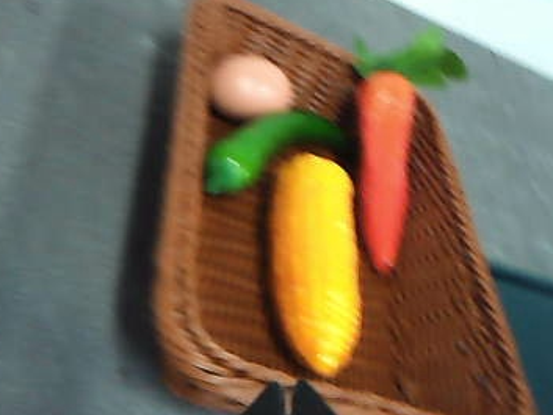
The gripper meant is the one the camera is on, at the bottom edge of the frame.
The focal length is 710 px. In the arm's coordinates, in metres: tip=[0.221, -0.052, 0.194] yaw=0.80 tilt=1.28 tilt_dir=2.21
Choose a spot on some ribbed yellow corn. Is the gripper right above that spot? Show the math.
Ribbed yellow corn: pixel (312, 260)
Spot straight below the gripper: below the picture
Error right in the picture ≈ 0.075 m
Error up in the picture ≈ 0.188 m
Picture right, in the arm's axes = (cos(yaw), sin(yaw)) = (cos(0.80), sin(0.80)) = (0.697, 0.717)
Picture up, in the arm's axes = (-sin(yaw), cos(yaw)) = (-0.717, 0.697)
Move = error right × picture right + error up × picture up = 0.075 × (0.697, 0.717) + 0.188 × (-0.717, 0.697) = (-0.083, 0.185) m
New position = tip + move = (0.221, -0.052) + (-0.083, 0.185) = (0.138, 0.133) m
Length of the move = √((-0.083)² + 0.185²) = 0.203 m
Lined up (within 0.02 m)? 0.203 ≥ 0.02, so no
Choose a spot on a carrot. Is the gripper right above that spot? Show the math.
Carrot: pixel (386, 163)
Spot straight below the gripper: below the picture
Error right in the picture ≈ 0.130 m
Error up in the picture ≈ 0.306 m
Picture right, in the arm's axes = (cos(yaw), sin(yaw)) = (cos(0.80), sin(0.80)) = (0.697, 0.717)
Picture up, in the arm's axes = (-sin(yaw), cos(yaw)) = (-0.717, 0.697)
Move = error right × picture right + error up × picture up = 0.130 × (0.697, 0.717) + 0.306 × (-0.717, 0.697) = (-0.129, 0.306) m
New position = tip + move = (0.221, -0.052) + (-0.129, 0.306) = (0.092, 0.254) m
Length of the move = √((-0.129)² + 0.306²) = 0.332 m
Lined up (within 0.02 m)? 0.332 ≥ 0.02, so no
